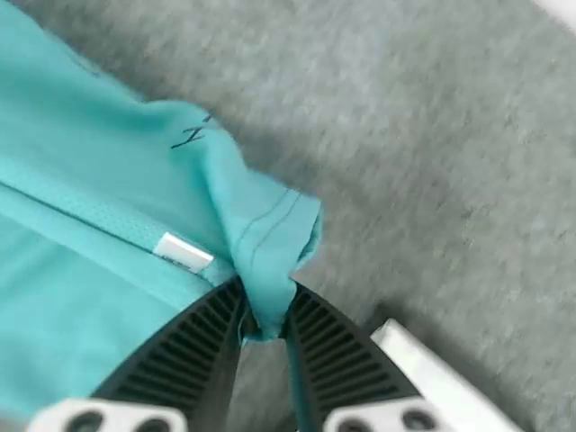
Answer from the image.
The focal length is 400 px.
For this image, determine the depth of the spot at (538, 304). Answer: 28.1 cm
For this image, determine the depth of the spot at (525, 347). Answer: 28.2 cm
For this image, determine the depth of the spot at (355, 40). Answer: 23.2 cm
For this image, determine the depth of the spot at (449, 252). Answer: 25.9 cm
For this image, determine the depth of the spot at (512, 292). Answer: 27.5 cm
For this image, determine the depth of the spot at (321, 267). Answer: 23.7 cm
